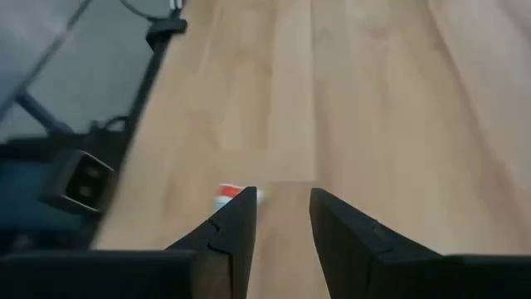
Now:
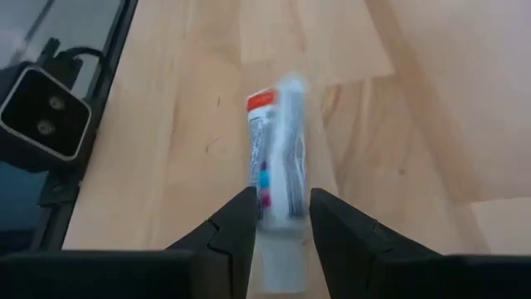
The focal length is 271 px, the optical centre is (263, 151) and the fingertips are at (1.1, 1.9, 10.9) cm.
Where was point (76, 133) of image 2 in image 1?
[102, 186]
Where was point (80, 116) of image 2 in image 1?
[107, 177]
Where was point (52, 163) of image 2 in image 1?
[85, 211]
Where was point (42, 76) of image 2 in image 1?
[88, 157]
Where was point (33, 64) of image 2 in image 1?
[83, 150]
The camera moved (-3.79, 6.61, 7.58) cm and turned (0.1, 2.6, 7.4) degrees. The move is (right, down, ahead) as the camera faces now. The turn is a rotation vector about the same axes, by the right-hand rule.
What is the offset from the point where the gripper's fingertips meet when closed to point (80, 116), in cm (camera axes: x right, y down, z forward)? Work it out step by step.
In image 1: (107, 177)
Lens distortion: small
Corrected for the turn = (107, 177) rotated by (-0.1, -2.6, -7.4) degrees = (95, 199)
Shift in y = 199 − 116 = 83 px
Pixels from centre = 199 − 151 = 48 px
Depth = (focal length × move down − pixels from centre × move ahead) ÷ shift = (271 × 6.61 − 48 × 7.58) ÷ 83 = (1791.31 − 363.84) ÷ 83 = 1427.47 ÷ 83 = 17.2 cm
Right of the camera = (x − centre x) × depth ÷ focal length = (80 − 263) × 17.2 ÷ 271 = -11.6 cm
Down from the camera = (y − centre y) × depth ÷ focal length = (116 − 151) × 17.2 ÷ 271 = -2.2 cm
From the fingertips = (right, down, depth) − fingertips = (-11.6, -2.2, 17.2) − (1.1, 1.9, 10.9) = (-12.7, -4.1, 6.3) cm
Would the fingertips close on that exact spot? no
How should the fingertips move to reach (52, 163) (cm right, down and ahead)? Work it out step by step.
In image 1: (85, 211)
Lens distortion: small
Corrected for the turn = (85, 211) rotated by (-0.1, -2.6, -7.4) degrees = (76, 237)
Shift in y = 237 − 163 = 74 px
Pixels from centre = 237 − 151 = 86 px
Depth = (focal length × move down − pixels from centre × move ahead) ÷ shift = (271 × 6.61 − 86 × 7.58) ÷ 74 = (1791.31 − 651.88) ÷ 74 = 1139.43 ÷ 74 = 15.4 cm
Right of the camera = (x − centre x) × depth ÷ focal length = (52 − 263) × 15.4 ÷ 271 = -12.0 cm
Down from the camera = (y − centre y) × depth ÷ focal length = (163 − 151) × 15.4 ÷ 271 = 0.7 cm
From the fingertips = (right, down, depth) − fingertips = (-12.0, 0.7, 15.4) − (1.1, 1.9, 10.9) = (-13.1, -1.2, 4.5) cm
Would the fingertips close on that exact spot? no
